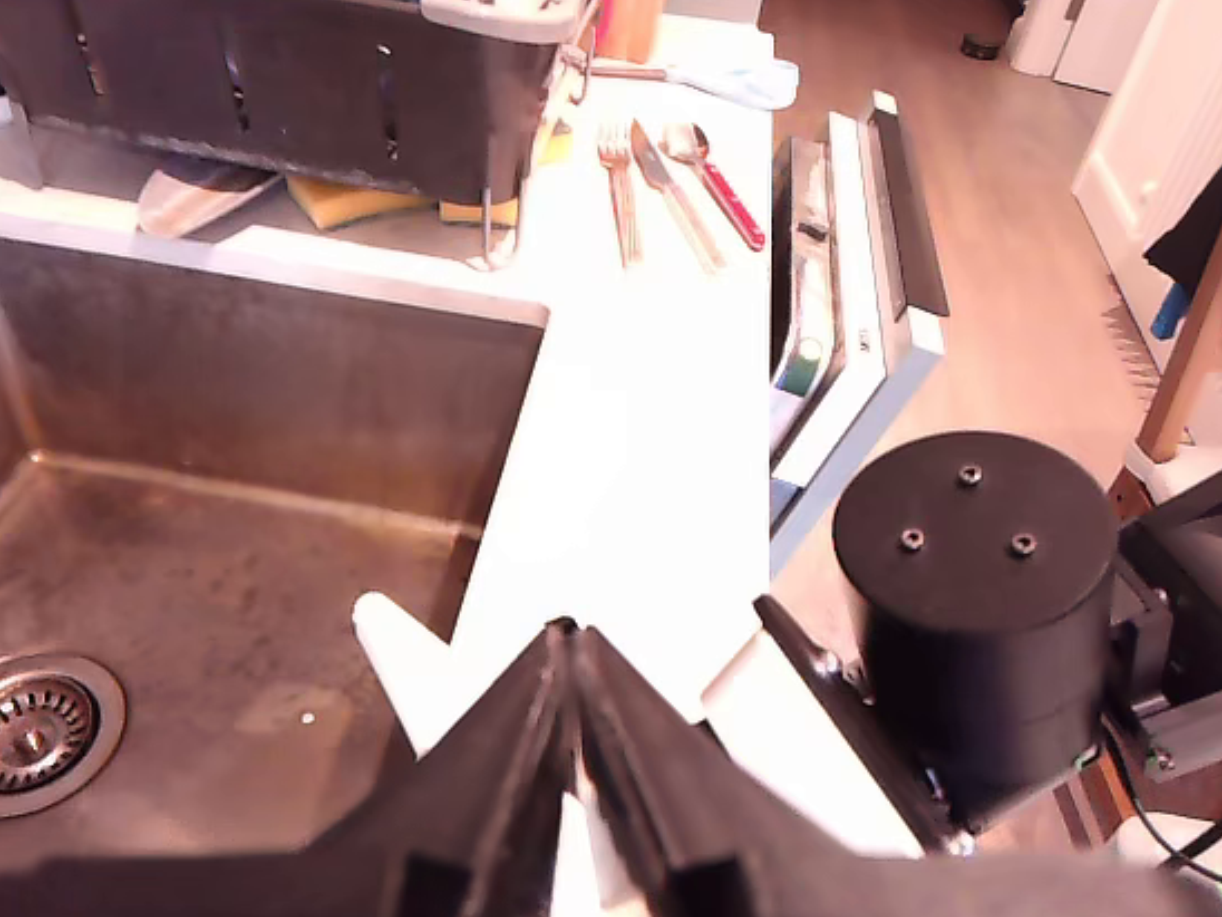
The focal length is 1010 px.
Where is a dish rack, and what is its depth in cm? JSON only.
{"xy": [248, 70], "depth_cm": 55.5}
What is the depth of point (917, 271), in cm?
76.7
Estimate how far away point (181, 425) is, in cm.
69.5
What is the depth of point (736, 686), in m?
0.221
